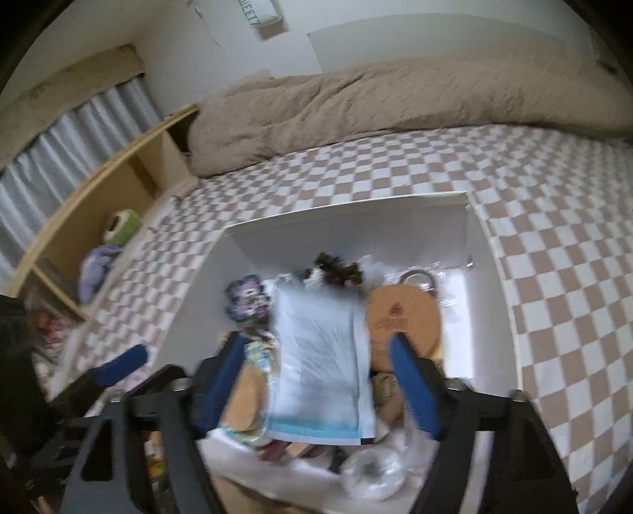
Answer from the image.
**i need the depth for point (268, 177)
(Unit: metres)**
0.655 m

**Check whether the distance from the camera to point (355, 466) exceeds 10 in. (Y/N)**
N

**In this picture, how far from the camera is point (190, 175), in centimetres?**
84.6 cm

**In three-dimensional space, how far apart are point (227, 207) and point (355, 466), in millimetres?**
628 mm

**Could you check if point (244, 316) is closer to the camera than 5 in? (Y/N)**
N

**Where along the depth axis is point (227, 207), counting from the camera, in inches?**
23.7 in

